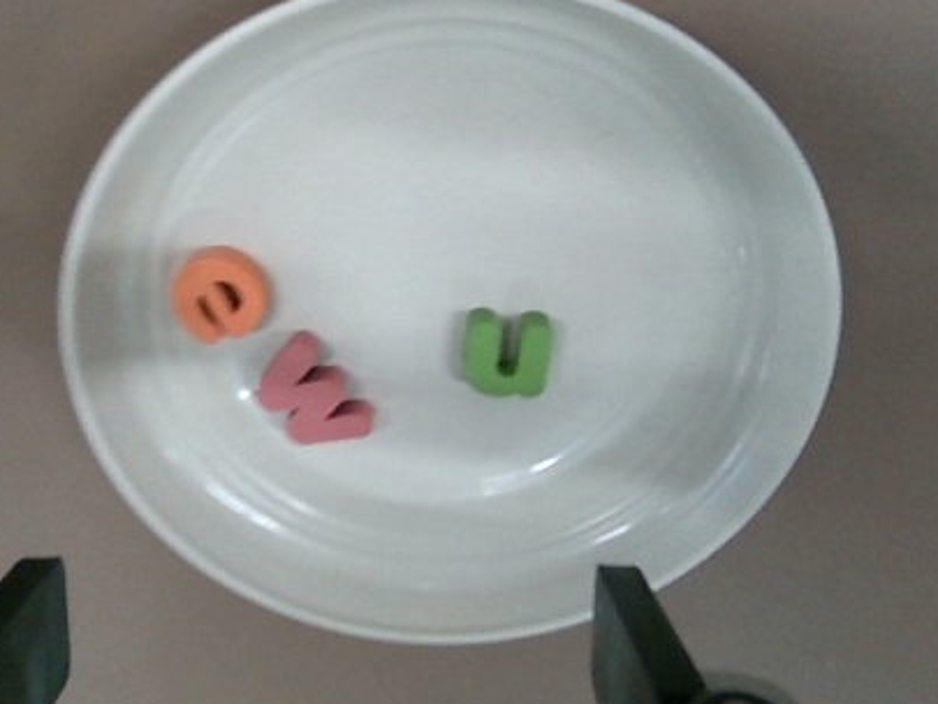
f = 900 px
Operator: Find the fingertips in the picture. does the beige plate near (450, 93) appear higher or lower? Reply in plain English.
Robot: In the picture, the beige plate near (450, 93) appears higher than the fingertips.
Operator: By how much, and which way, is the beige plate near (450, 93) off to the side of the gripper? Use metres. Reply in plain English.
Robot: To line the gripper up with the beige plate near (450, 93), it needs to move 0.025m right.
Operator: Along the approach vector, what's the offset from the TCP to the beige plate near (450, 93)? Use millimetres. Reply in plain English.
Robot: The fingertips would come level with the beige plate near (450, 93) after a forward move of 69mm.
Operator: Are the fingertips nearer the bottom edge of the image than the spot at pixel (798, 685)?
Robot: No.
